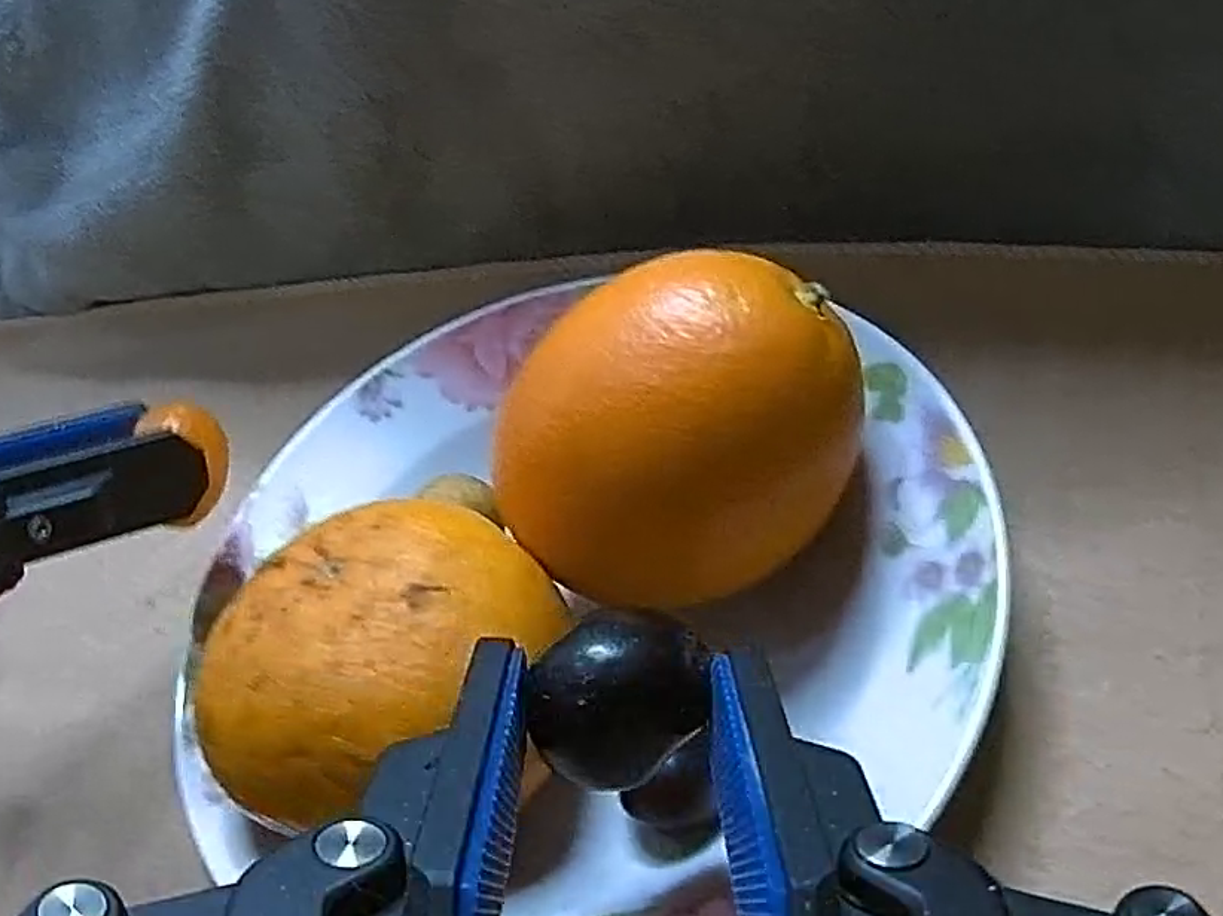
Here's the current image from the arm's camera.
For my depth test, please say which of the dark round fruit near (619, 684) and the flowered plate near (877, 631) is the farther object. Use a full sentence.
Of the dark round fruit near (619, 684) and the flowered plate near (877, 631), the more remote from the camera is the flowered plate.

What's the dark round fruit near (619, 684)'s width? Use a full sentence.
Side to side, the width of the dark round fruit near (619, 684) is about 2.7 centimetres.

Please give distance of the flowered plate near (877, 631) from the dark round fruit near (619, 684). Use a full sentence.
A string stretched from the flowered plate near (877, 631) to the dark round fruit near (619, 684) would measure 6.6 centimetres.

